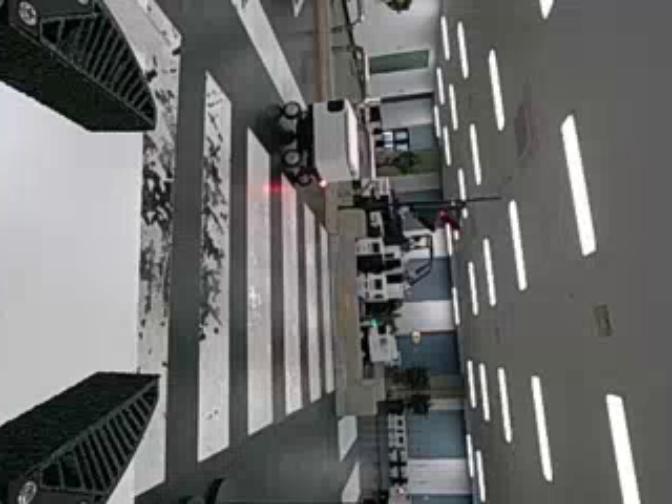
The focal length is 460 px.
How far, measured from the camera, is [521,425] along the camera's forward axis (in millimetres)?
6883

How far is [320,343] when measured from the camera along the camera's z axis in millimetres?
5618

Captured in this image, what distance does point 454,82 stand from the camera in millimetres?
10853

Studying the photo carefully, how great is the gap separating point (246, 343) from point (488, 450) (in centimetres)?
865.8

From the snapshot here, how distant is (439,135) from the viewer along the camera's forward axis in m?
14.164

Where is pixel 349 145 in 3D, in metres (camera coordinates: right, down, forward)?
(0.129, -1.035, 4.448)

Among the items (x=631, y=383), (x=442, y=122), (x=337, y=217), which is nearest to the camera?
(x=631, y=383)

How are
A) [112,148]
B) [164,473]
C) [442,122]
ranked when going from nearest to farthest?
[112,148] < [164,473] < [442,122]

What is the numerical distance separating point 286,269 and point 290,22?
10.156 feet

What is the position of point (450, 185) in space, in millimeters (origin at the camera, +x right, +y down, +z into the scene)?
(3213, -1870, 12915)

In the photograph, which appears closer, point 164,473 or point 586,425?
point 164,473

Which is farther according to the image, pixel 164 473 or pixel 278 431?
pixel 278 431

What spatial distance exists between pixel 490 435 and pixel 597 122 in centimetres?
782.5

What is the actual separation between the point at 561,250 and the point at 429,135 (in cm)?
1087.6

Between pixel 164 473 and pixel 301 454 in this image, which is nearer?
pixel 164 473

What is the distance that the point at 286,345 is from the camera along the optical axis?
13.486 feet

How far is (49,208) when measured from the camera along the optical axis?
1.608 feet

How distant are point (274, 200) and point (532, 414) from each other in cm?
477.8

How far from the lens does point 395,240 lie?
1040.7 cm

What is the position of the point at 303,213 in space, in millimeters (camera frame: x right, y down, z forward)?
(-373, -443, 5184)

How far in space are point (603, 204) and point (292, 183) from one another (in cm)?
285.1

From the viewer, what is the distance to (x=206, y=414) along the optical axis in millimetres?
2471

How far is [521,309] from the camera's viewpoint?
6506 millimetres
